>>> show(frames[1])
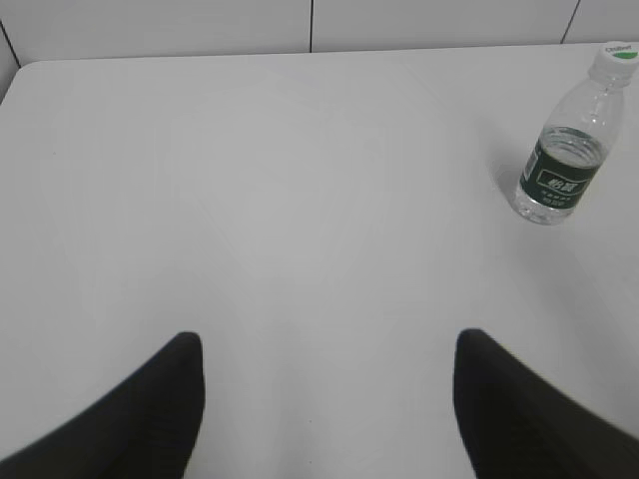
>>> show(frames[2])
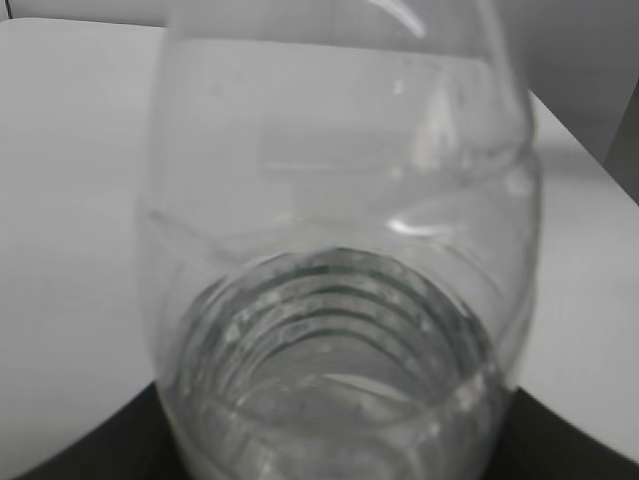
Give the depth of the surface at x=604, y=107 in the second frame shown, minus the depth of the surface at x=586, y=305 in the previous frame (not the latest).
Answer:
18.7 centimeters
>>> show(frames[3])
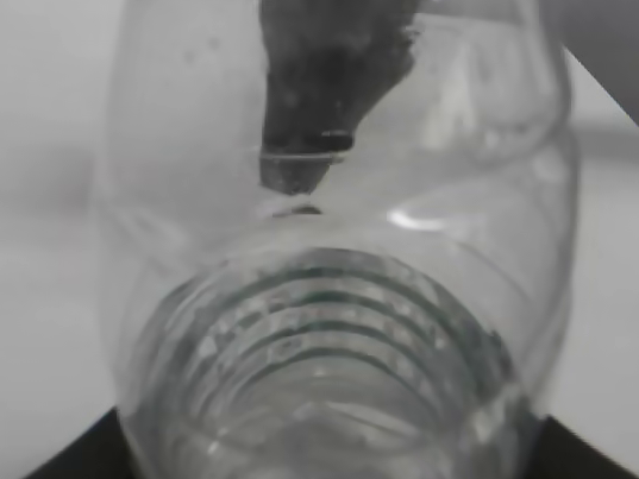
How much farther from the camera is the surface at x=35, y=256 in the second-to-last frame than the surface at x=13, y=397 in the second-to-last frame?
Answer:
approximately 6.2 centimeters
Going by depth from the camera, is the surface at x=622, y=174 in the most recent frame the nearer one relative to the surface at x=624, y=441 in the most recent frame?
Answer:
no
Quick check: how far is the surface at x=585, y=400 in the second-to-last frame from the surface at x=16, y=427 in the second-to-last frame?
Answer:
approximately 18.8 centimeters
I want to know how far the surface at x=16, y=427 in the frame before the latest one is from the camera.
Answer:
approximately 14.9 centimeters
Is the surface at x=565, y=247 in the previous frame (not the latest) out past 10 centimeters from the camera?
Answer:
yes
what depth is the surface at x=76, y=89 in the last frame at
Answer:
approximately 34.3 centimeters
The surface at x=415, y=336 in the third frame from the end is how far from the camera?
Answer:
approximately 39.4 centimeters
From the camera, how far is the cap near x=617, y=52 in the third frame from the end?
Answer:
approximately 40.2 centimeters
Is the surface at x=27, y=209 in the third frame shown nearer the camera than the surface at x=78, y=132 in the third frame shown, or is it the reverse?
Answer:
the surface at x=27, y=209 in the third frame shown
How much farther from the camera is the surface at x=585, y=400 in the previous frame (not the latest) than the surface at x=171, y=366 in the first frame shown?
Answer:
7.8 centimeters
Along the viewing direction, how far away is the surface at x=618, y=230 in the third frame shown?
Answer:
approximately 26.5 centimeters
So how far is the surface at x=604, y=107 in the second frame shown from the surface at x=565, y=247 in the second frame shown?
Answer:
approximately 44.3 centimeters
